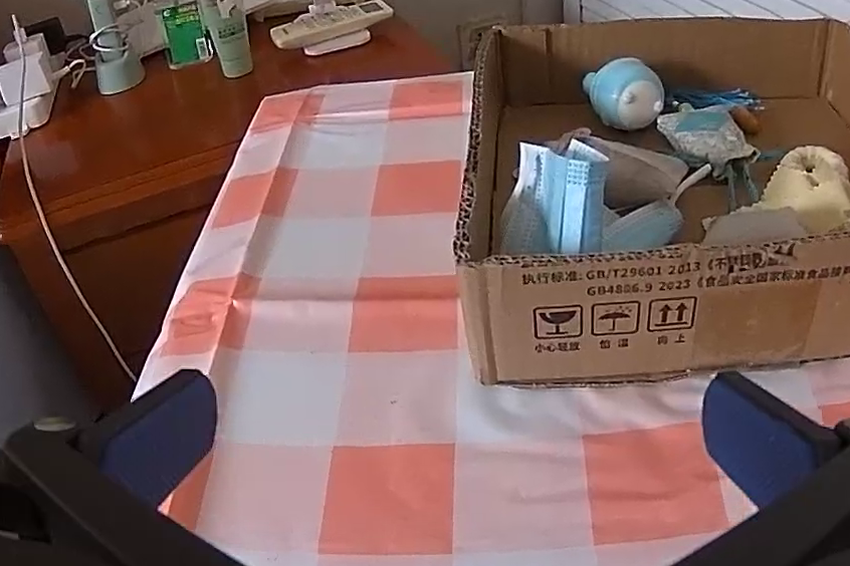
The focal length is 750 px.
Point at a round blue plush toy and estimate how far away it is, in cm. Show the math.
Position in the image: (627, 94)
Edges: (607, 62), (646, 126)
Size in the image = √((646 - 607)² + (126 - 62)²) = 75 px
True size ≈ 4.8 cm
Depth = focal length × true size / size in the image = 750 × 4.8 / 75 = 48.0 cm
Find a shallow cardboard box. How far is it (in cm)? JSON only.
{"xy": [682, 307], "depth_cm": 30.5}
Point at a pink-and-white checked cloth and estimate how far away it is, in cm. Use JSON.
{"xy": [365, 457], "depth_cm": 32.0}
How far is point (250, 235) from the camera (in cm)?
45.0
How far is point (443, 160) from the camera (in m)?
0.504
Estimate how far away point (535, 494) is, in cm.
29.6
